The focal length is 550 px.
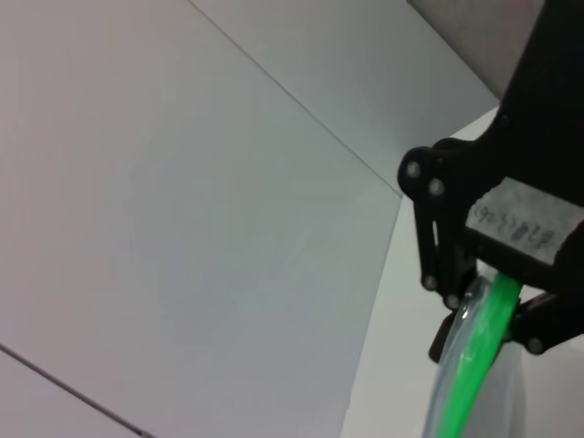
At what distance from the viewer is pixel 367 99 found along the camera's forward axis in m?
0.605

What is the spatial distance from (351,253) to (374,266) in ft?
0.119

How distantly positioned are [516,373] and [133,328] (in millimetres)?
250

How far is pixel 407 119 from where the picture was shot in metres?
0.639

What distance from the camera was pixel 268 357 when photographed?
45.6 centimetres

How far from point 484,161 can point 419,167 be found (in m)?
0.012

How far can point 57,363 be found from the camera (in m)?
0.355

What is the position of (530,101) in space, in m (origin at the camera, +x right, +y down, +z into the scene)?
(0.040, -0.019, 0.091)

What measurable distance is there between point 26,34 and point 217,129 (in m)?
0.157

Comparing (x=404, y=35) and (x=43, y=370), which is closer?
(x=43, y=370)

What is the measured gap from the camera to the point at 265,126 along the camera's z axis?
51.0 cm

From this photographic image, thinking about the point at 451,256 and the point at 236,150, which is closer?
the point at 451,256

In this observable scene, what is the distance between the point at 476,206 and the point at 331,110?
483 mm

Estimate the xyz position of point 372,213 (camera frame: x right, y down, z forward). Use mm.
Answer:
(91, -9, 582)

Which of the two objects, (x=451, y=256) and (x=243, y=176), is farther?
(x=243, y=176)

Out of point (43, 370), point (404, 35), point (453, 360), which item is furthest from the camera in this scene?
point (404, 35)

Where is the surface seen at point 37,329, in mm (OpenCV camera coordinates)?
(-156, 68, 353)

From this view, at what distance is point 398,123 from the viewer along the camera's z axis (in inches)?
24.76

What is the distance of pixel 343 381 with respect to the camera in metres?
0.504

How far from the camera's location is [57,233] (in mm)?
374

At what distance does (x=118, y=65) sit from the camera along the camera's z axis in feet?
1.416

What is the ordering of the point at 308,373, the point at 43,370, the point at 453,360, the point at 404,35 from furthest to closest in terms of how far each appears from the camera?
the point at 404,35 → the point at 308,373 → the point at 43,370 → the point at 453,360

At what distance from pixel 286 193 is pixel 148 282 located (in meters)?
0.159
